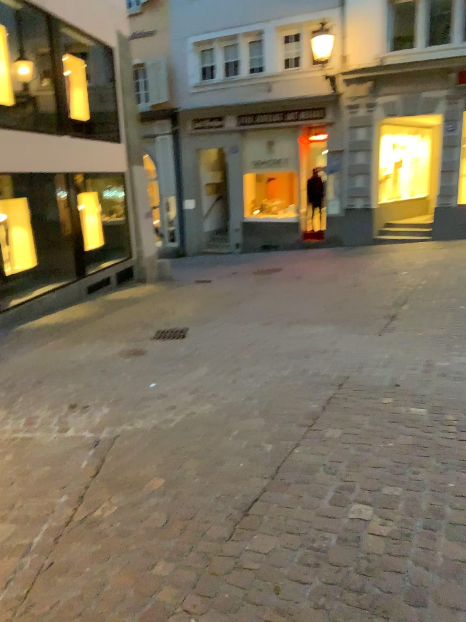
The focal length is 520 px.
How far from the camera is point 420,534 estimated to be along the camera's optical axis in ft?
6.56

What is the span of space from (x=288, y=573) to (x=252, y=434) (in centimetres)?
123

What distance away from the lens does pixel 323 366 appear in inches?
165

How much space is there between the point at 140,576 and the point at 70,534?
48 centimetres

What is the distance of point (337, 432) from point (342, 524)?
34.8 inches

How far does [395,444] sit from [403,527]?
73 cm

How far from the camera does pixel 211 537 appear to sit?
2.16 m

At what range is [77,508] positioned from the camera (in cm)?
249

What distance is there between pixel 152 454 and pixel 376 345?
95.5 inches

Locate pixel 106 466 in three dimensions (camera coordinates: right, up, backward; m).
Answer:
(-0.70, -0.90, -2.88)

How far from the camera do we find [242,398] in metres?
3.72

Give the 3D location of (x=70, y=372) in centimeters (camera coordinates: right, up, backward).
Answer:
(-146, -61, -467)

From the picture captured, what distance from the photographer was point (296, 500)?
2.35m

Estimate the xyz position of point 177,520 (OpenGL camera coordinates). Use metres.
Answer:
(-0.25, -0.97, -2.32)

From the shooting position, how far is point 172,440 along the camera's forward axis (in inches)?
124

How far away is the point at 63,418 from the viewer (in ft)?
11.9

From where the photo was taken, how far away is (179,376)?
172 inches
